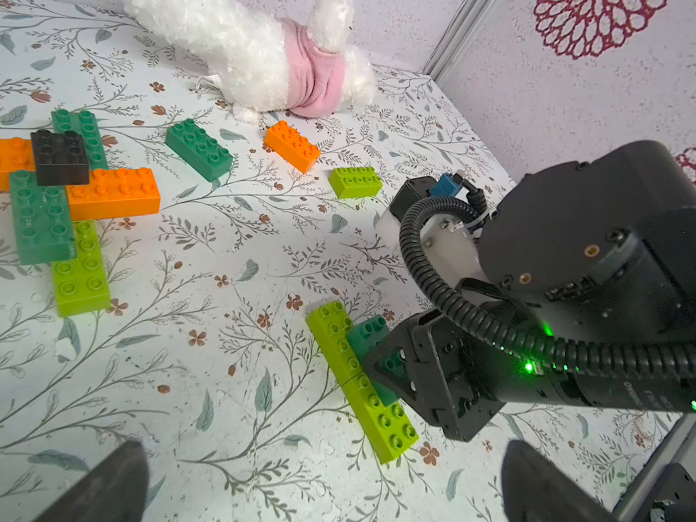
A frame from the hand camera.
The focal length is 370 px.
Q: Is the separation between the spot at pixel (282, 353) and the camera under 0.18 m? Answer yes or no.
A: no
Q: Which one is more in the foreground, the spot at pixel (286, 320) or the spot at pixel (572, 434)?
A: the spot at pixel (286, 320)
Q: Give me the range from the camera to the spot at pixel (140, 122).
A: about 0.381 m
Q: Compute the depth of the spot at pixel (439, 436) in camera coordinates.
A: about 0.344 m
